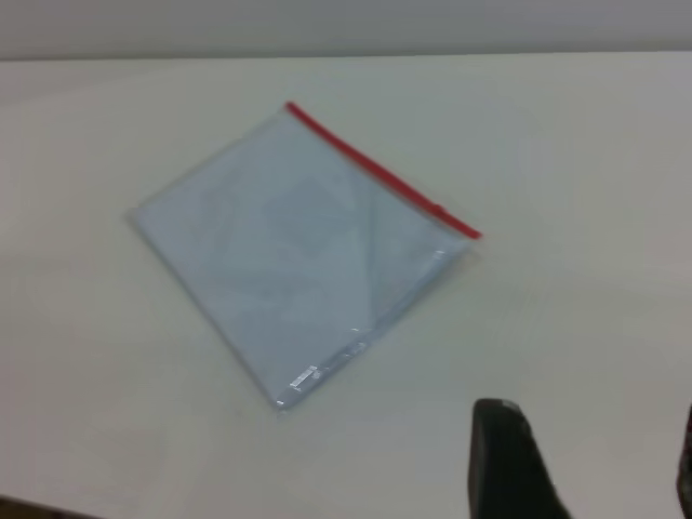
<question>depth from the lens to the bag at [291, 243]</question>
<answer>The camera is 646 millimeters from the bag at [291, 243].</answer>
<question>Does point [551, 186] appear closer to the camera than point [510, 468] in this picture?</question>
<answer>No</answer>
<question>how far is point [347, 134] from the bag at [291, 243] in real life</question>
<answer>Around 151 millimeters.</answer>
